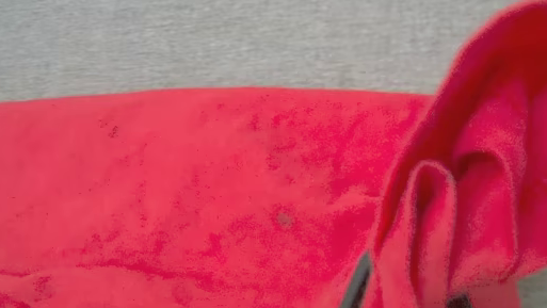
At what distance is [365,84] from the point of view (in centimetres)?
20.3

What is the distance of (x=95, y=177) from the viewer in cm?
22.4

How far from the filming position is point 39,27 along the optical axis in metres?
0.285

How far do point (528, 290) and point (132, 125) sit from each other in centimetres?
16.2

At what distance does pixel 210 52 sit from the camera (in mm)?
237

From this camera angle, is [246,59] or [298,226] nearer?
[298,226]

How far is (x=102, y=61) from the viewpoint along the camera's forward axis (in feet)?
0.849

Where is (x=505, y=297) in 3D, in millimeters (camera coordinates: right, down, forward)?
(73, 45, 152)

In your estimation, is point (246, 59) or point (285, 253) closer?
point (285, 253)

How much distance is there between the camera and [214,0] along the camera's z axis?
0.816 feet

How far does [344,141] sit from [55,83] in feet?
0.475

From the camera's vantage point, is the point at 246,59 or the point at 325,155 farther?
the point at 246,59

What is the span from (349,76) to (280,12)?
0.148 ft

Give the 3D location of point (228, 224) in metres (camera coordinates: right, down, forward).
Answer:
(-0.015, 0.025, 0.190)

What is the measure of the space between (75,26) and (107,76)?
0.124 feet

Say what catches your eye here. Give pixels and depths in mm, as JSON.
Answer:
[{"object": "garment", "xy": [143, 196], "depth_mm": 210}]

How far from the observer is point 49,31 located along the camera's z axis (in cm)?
28.1

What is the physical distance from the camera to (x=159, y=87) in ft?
0.789
